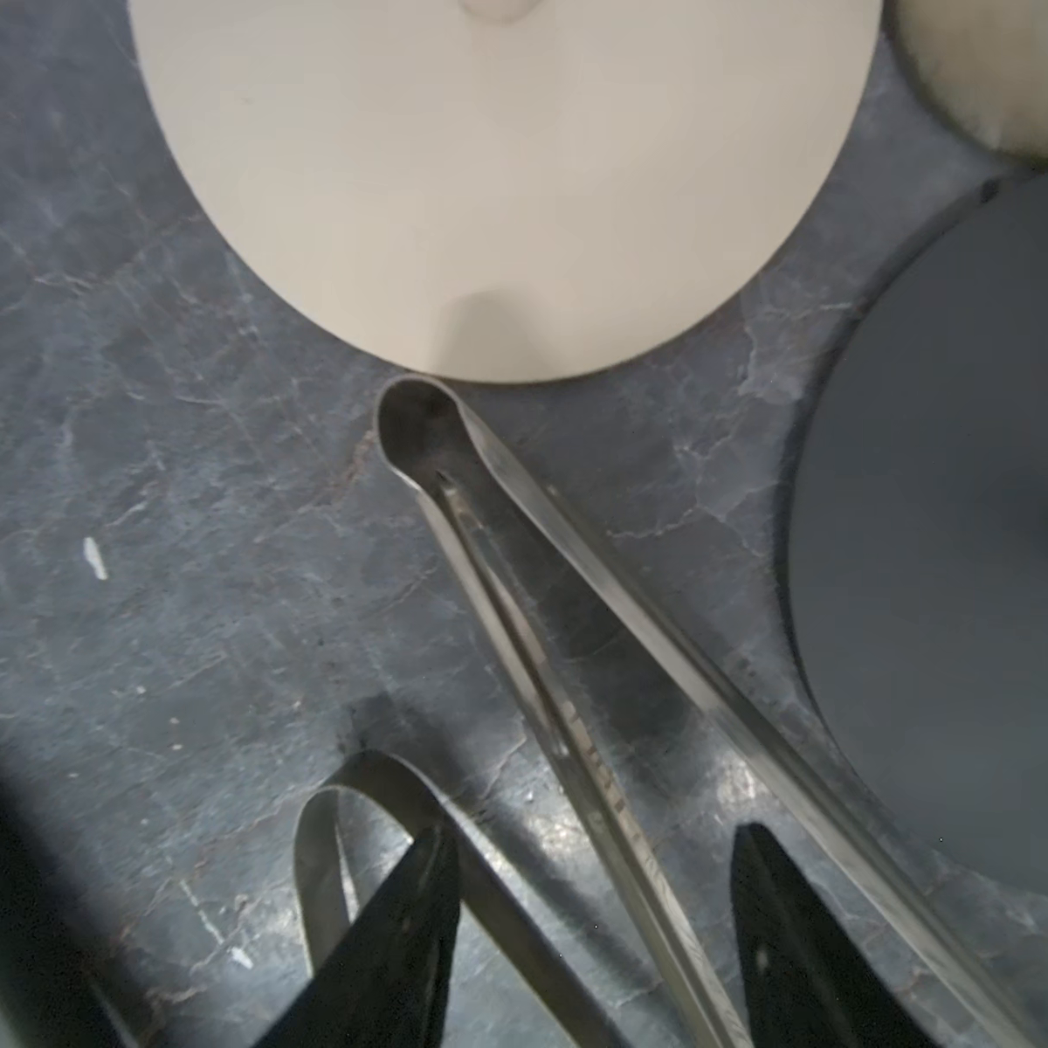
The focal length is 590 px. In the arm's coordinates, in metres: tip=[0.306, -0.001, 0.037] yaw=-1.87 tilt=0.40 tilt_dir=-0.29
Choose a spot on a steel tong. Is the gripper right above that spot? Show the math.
Steel tong: at (596, 761)
Where the gripper would land: (597, 767)
Gap right in the picture ≈ 0.000 m
Gap up in the picture ≈ 0.001 m
Picture right, in the arm's axes = (cos(yaw), sin(yaw)) = (cos(-1.87), sin(-1.87)) = (-0.295, -0.956)
Picture up, in the arm's axes = (-sin(yaw), cos(yaw)) = (0.956, -0.295)
Move = gap right × picture right + gap up × picture up = 0.000 × (-0.295, -0.956) + 0.001 × (0.956, -0.295) = (0.001, 0.000) m
Goal = tip + move = (0.306, -0.001) + (0.001, 0.000) = (0.307, -0.001) m
Length of the move = √(0.001² + 0.000²) = 0.001 m
Lined up (within 0.02 m)? 0.001 < 0.02, so yes
